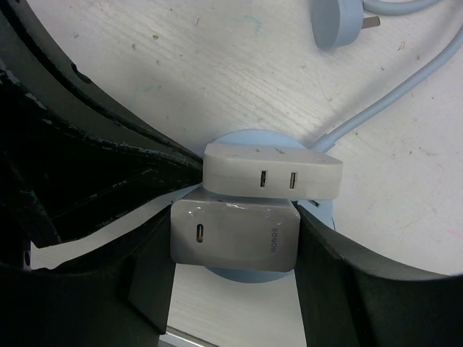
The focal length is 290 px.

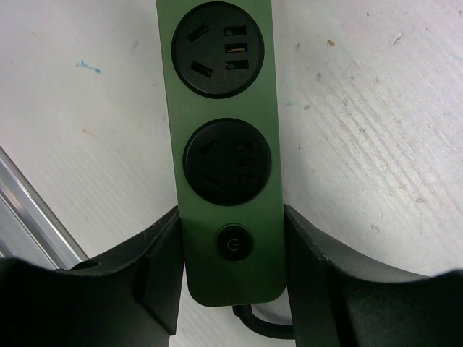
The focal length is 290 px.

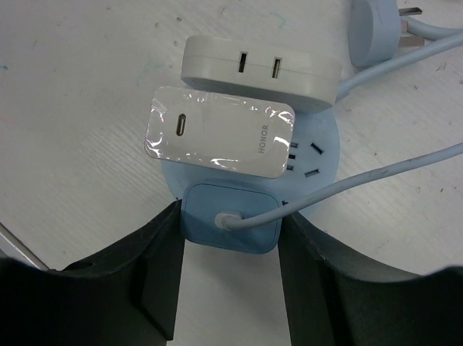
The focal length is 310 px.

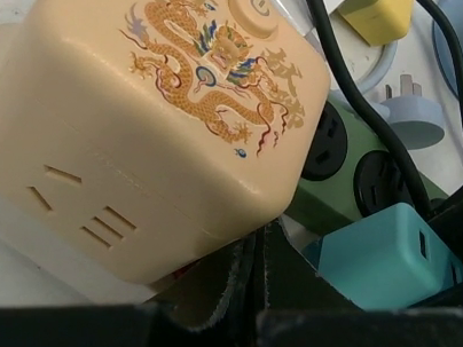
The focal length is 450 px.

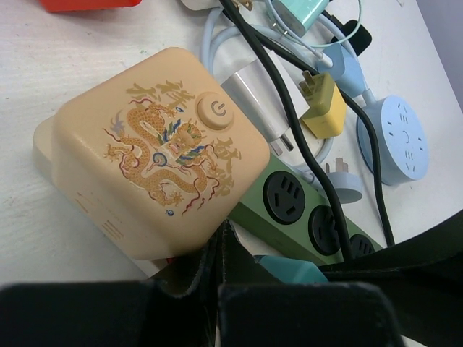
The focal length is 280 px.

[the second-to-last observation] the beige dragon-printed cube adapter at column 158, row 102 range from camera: 0.08m
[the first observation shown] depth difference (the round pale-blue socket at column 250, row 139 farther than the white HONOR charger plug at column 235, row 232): 0.06m
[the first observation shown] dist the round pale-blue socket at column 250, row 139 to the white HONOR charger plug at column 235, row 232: 0.08m
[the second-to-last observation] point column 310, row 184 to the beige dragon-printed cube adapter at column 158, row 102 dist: 0.11m
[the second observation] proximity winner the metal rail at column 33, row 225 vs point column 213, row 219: point column 213, row 219
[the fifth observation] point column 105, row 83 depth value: 0.09m
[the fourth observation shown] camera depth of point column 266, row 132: 0.09m
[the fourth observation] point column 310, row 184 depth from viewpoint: 0.18m
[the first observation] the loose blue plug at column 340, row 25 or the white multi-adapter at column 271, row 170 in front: the white multi-adapter
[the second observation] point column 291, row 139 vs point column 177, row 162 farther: point column 291, row 139
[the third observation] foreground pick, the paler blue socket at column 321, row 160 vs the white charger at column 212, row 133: the white charger
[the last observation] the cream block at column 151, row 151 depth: 0.08m
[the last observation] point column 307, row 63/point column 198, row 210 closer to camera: point column 198, row 210
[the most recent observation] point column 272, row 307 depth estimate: 0.03m
